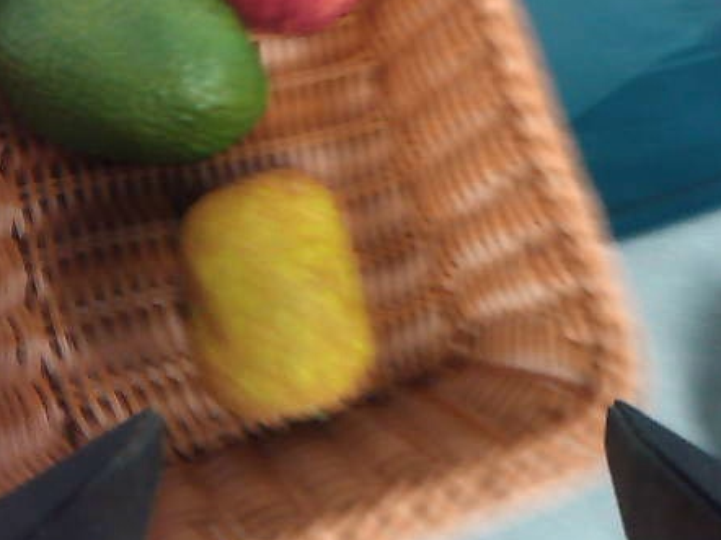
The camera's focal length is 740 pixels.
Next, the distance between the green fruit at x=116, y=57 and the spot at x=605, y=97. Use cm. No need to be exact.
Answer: about 20cm
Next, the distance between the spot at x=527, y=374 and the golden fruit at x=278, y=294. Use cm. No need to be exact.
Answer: about 8cm
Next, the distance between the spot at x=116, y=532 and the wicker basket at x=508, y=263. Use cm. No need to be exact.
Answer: about 16cm
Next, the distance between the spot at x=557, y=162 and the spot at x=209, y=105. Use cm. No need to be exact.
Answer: about 10cm
